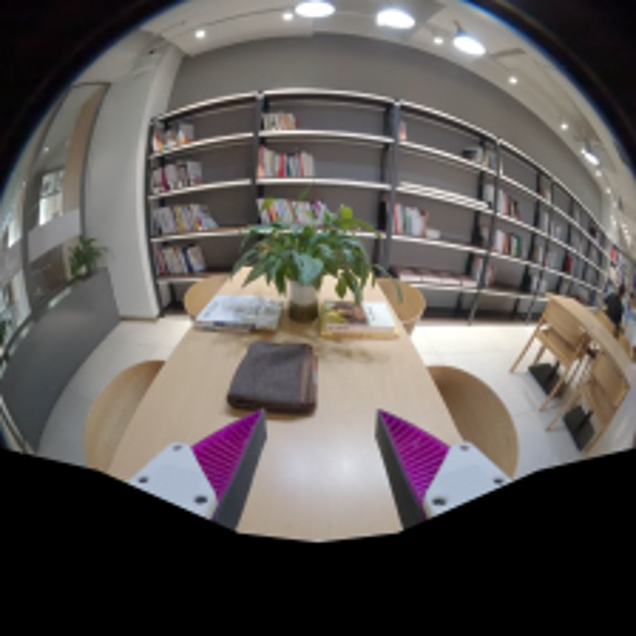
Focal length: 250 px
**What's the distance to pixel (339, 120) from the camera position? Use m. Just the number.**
1.618

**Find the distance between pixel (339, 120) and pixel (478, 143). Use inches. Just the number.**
57.0

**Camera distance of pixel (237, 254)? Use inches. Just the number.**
87.9

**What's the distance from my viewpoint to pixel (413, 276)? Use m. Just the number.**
2.098

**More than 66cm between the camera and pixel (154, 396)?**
no

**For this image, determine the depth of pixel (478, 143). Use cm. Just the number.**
160.3

